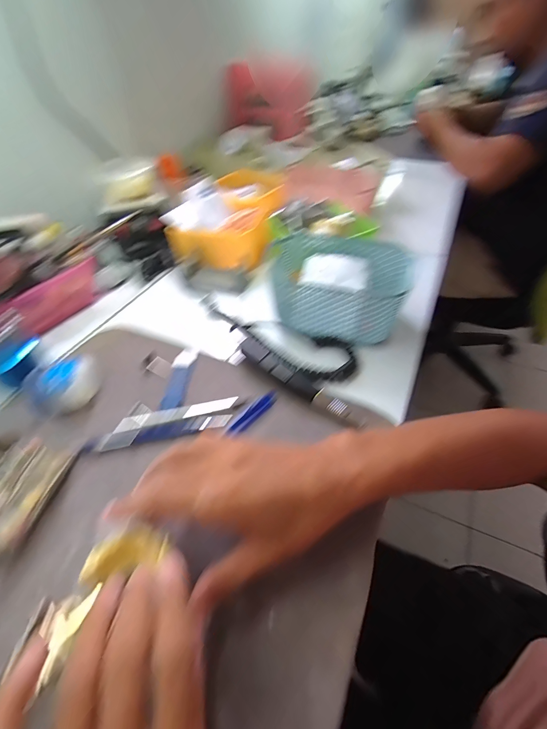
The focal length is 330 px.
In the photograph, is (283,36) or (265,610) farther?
(283,36)

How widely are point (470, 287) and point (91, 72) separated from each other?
3.448ft

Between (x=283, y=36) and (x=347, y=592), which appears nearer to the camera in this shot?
(x=347, y=592)

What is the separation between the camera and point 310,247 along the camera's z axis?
442 mm

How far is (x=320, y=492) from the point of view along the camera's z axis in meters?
0.22

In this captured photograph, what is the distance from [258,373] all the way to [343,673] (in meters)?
0.25

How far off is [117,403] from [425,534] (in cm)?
100.6

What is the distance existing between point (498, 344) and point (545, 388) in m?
0.28

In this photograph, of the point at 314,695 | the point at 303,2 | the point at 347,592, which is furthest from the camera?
the point at 303,2

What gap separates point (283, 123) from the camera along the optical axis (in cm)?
92.6

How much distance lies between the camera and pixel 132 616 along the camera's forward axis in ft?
0.53

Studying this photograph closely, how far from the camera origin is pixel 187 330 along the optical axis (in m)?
0.44

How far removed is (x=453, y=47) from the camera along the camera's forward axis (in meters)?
1.59

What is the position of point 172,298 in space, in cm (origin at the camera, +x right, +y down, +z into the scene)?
(-14.8, -9.6, 48.4)

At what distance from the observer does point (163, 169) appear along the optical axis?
683mm

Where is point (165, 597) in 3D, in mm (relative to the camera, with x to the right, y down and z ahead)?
(-54, 117, 166)

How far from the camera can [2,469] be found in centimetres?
29.0

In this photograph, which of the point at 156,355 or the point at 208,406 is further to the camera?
the point at 156,355

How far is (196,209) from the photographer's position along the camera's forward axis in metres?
0.52

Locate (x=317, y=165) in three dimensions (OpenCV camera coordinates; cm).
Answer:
(8.3, -37.2, 62.0)

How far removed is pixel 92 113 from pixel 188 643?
69.2cm

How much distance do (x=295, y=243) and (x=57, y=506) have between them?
39.6 cm

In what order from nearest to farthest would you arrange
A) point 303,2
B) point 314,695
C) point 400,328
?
point 314,695
point 400,328
point 303,2
